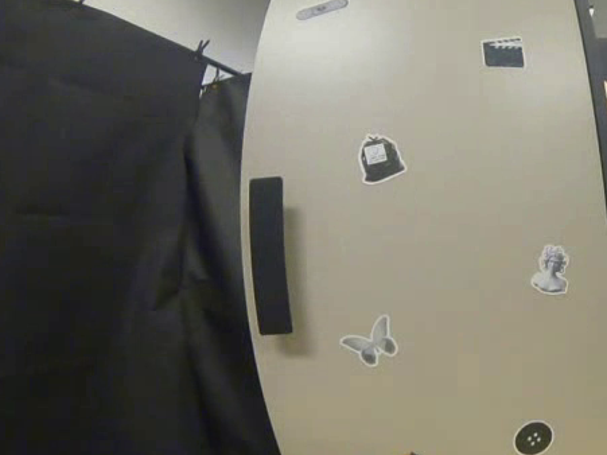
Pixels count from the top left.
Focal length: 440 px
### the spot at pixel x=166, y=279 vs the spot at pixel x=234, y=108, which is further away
The spot at pixel x=234, y=108

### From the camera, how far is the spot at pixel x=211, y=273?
Approx. 1.32 m

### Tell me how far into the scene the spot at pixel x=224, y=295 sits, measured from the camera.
Approx. 1.27 m

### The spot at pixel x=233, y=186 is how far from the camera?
Approx. 1.36 m

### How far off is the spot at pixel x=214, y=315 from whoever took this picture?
Approx. 1.27 m

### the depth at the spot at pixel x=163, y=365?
Approx. 1.18 m

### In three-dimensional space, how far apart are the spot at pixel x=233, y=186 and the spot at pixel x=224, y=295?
Approx. 0.36 m

